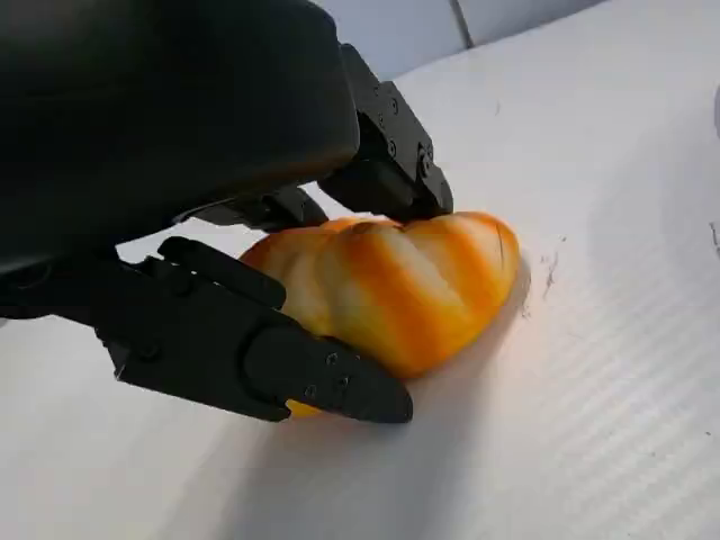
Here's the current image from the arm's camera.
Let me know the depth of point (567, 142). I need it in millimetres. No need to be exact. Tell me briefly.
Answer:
213 mm or so.
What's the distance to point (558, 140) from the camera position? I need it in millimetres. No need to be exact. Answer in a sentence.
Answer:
That's 218 mm.
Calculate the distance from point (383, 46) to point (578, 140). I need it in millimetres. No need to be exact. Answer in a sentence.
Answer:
My estimate is 312 mm.
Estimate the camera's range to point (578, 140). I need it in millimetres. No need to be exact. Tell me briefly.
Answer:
209 mm or so.
